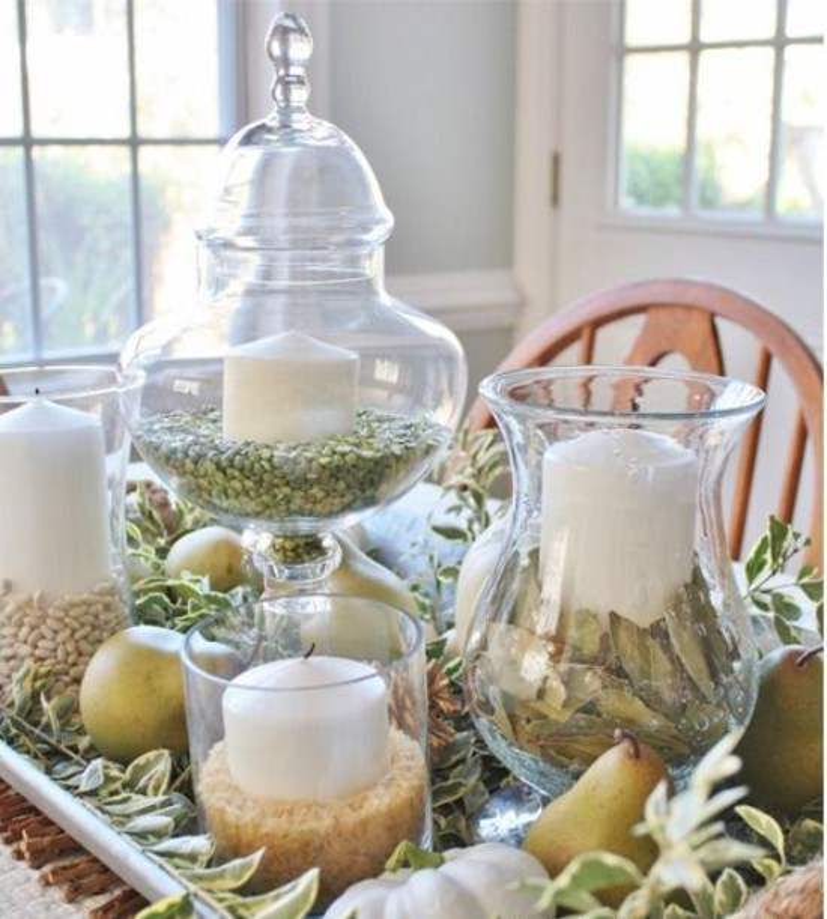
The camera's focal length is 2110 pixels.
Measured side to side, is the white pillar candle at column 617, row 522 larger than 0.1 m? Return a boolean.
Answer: false
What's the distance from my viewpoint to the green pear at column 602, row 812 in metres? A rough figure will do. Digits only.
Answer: 0.93
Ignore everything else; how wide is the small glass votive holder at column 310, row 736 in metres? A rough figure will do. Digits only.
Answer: 0.11
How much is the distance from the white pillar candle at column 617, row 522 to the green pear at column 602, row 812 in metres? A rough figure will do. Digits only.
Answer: 0.14
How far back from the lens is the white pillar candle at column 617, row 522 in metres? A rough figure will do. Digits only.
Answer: 0.99
